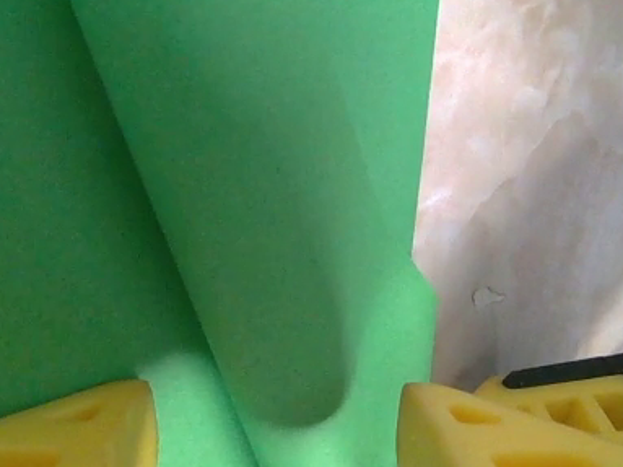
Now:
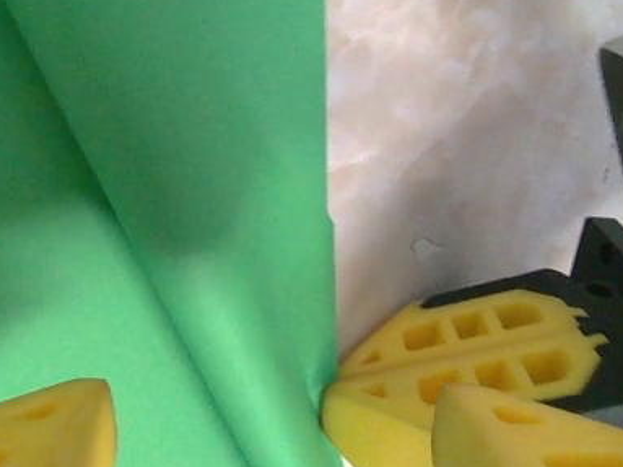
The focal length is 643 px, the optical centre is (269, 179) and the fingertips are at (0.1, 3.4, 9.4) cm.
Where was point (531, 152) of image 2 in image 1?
[591, 186]
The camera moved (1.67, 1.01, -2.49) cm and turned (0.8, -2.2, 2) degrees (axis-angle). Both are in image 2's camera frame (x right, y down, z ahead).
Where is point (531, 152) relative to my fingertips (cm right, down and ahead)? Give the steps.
Same point in image 1: (591, 186)
Lens distortion: small
Corrected for the turn = (591, 186) rotated by (-0.8, 2.2, -2) degrees = (623, 183)
Shift in x = 623 - 531 = 92 px
Pixels from centre = 623 - 269 = 354 px
Depth = (focal length * move right - pixels from centre * move ahead) / shift = (643 * 1.67 - 354 * (-2.49)) / 92 = (1073.81 - (-881.46)) / 92 = 1955.27 / 92 = 21.3 cm
Right of the camera = (x - centre x) * depth / focal length = (531 - 269) * 21.3 / 643 = 8.7 cm
Down from the camera = (y - centre y) * depth / focal length = (152 - 179) * 21.3 / 643 = -0.9 cm
Offset = (right, down, depth) - fingertips = (8.7, -0.9, 21.3) - (0.1, 3.4, 9.4) = (8.6, -4.3, 11.9) cm
Between the fingers? no
